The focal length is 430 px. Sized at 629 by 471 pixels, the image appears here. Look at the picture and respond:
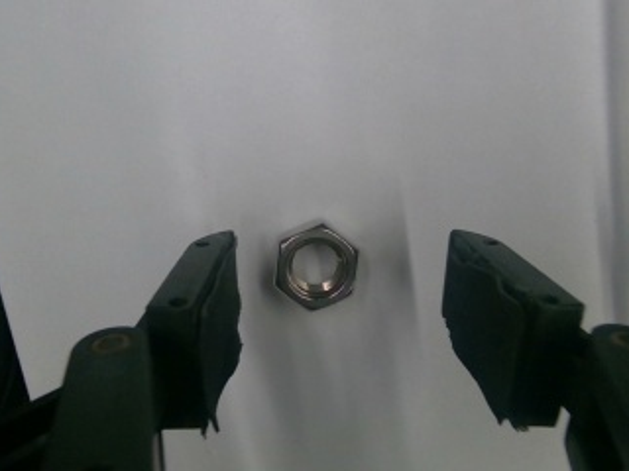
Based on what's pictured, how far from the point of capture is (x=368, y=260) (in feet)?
0.394

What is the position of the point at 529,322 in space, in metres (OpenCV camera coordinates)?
(0.033, 0.014, 0.067)

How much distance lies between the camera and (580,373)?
0.065 metres

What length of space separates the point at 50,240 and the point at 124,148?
0.033 metres

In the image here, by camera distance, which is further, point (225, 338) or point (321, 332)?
point (321, 332)

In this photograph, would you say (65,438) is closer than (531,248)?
Yes

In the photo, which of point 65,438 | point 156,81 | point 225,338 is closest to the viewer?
point 65,438

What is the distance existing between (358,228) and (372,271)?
0.042 ft

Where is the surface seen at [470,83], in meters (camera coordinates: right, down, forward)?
(0.042, -0.041, 0.115)

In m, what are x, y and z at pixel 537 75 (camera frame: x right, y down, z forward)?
(0.060, -0.043, 0.115)

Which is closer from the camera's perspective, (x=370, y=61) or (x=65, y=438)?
(x=65, y=438)

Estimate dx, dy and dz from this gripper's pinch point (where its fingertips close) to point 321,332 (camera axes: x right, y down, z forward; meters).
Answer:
(-0.004, 0.021, 0.010)

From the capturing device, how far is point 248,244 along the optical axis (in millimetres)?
118

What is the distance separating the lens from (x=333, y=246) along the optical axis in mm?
112

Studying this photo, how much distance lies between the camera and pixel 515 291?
7.1 cm

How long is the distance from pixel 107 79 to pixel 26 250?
0.171ft

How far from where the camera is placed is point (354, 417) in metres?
0.127

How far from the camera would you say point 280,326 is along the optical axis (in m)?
0.122

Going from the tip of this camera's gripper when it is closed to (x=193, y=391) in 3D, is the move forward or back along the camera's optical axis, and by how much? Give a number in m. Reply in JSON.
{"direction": "back", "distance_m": 0.046}

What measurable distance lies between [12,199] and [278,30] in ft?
0.278

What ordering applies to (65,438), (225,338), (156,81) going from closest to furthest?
(65,438)
(225,338)
(156,81)

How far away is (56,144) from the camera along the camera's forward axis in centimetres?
11.2

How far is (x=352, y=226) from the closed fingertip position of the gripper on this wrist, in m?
0.012

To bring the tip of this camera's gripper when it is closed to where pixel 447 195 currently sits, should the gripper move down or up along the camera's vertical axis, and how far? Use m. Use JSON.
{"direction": "up", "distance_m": 0.018}

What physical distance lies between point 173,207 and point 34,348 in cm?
5.8

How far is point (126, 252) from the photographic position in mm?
117

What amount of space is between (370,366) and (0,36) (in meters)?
0.133
